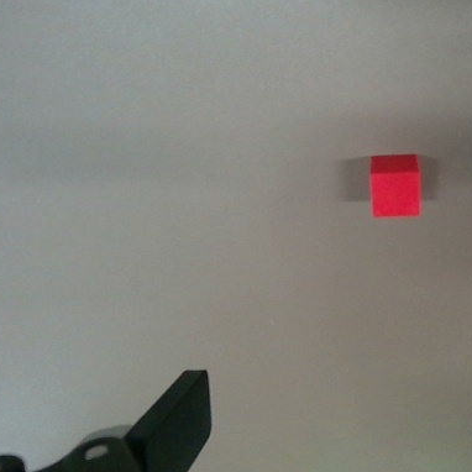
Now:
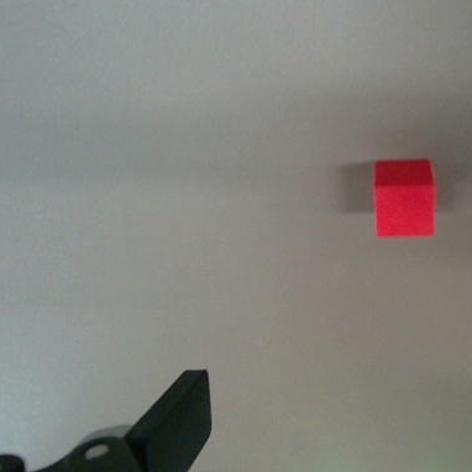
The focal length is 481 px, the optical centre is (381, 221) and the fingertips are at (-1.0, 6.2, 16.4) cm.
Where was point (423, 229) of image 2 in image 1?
[412, 210]
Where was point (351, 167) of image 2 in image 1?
[347, 161]
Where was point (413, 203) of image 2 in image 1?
[403, 187]
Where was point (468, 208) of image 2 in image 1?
[450, 196]
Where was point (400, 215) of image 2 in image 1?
[392, 198]
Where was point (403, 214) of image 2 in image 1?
[395, 197]
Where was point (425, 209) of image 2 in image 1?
[413, 193]
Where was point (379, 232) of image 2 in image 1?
[375, 213]
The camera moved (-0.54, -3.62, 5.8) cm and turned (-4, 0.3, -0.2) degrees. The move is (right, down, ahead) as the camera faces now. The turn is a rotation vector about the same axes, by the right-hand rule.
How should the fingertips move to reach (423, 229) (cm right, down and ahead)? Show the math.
Match in image 1: (412, 210)
Lens distortion: small
With the camera's turn undone = (412, 210) rotated by (4, -0.3, 0.2) degrees = (410, 176)
Shift in y = 176 − 229 = -53 px
Pixels from centre = 176 − 221 = -45 px
Depth = (focal length × move down − pixels from centre × move ahead) / shift = (481 × (-3.62) − (-45) × 5.8) / (-53) = (-1741.22 − (-261)) / (-53) = -1480.22 / (-53) = 27.9 cm
Right of the camera = (x − centre x) × depth / focal length = (423 − 381) × 27.9 / 481 = 2.4 cm
Down from the camera = (y − centre y) × depth / focal length = (229 − 221) × 27.9 / 481 = 0.5 cm
Offset = (right, down, depth) − fingertips = (2.4, 0.5, 27.9) − (-1.0, 6.2, 16.4) = (3.4, -5.7, 11.5) cm
Is that point where the fingertips would close? no
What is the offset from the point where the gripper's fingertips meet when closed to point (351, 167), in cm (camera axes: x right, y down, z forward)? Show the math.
Match in image 1: (347, 161)
Lens distortion: small
With the camera's turn undone = (347, 161) rotated by (4, -0.3, 0.2) degrees = (344, 126)
Shift in y = 126 − 167 = -41 px
Pixels from centre = 126 − 221 = -95 px
Depth = (focal length × move down − pixels from centre × move ahead) / shift = (481 × (-3.62) − (-95) × 5.8) / (-41) = (-1741.22 − (-551)) / (-41) = -1190.22 / (-41) = 29.0 cm
Right of the camera = (x − centre x) × depth / focal length = (351 − 381) × 29.0 / 481 = -1.8 cm
Down from the camera = (y − centre y) × depth / focal length = (167 − 221) × 29.0 / 481 = -3.3 cm
Offset = (right, down, depth) − fingertips = (-1.8, -3.3, 29.0) − (-1.0, 6.2, 16.4) = (-0.8, -9.5, 12.6) cm
Is that point where the fingertips would close? no
